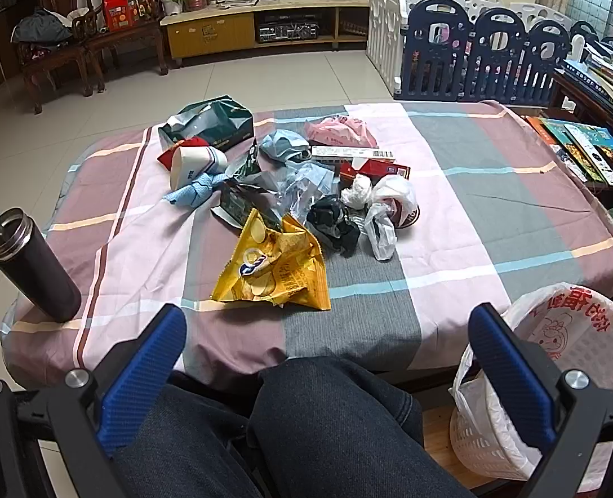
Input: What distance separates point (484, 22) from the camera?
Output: roughly 130.9 centimetres
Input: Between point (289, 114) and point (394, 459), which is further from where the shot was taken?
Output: point (289, 114)
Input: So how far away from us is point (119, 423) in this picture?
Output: roughly 7.1 centimetres
